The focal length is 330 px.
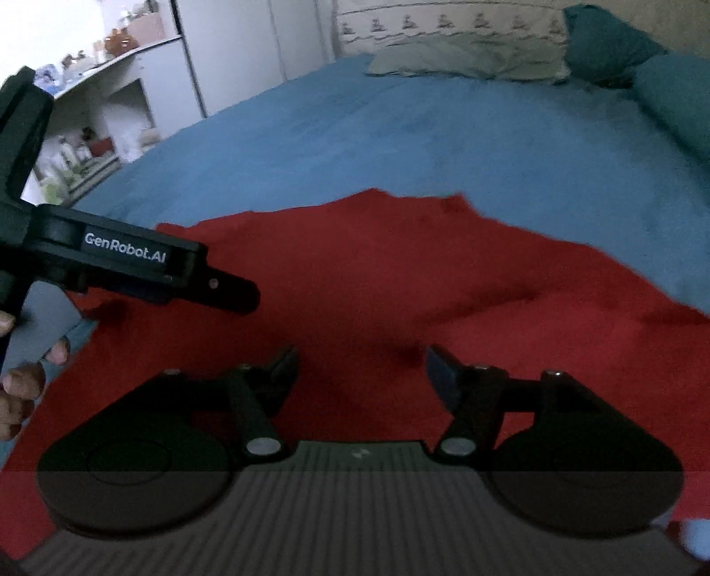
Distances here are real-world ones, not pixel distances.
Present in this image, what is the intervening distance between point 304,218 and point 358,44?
1.274 meters

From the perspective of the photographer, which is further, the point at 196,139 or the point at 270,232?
the point at 196,139

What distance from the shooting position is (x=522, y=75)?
712mm

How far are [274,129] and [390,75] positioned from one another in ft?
1.713

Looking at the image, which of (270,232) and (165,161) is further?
(165,161)

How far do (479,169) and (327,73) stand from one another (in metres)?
0.886

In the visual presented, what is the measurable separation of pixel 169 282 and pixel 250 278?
0.121 meters

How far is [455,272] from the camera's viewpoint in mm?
224

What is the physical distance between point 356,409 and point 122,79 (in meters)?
1.123

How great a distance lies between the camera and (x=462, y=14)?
0.891m

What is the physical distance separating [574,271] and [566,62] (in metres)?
1.039

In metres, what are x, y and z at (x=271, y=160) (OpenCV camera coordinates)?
(-0.132, -0.177, 0.449)

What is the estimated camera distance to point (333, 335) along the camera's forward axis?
0.197 meters

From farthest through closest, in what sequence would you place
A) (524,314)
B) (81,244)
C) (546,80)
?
(546,80) → (524,314) → (81,244)

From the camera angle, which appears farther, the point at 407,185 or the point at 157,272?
the point at 407,185

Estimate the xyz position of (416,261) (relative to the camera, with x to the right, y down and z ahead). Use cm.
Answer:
(4.1, -1.4, 23.8)

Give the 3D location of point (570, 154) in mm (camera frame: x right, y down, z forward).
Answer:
(294, -177, 369)

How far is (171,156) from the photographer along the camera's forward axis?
55.9 cm

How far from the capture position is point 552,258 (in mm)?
217

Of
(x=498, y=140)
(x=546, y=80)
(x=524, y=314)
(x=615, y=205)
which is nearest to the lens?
(x=524, y=314)

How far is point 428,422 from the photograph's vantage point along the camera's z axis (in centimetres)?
15.0

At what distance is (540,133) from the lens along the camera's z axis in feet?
1.438

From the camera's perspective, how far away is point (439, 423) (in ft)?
0.488
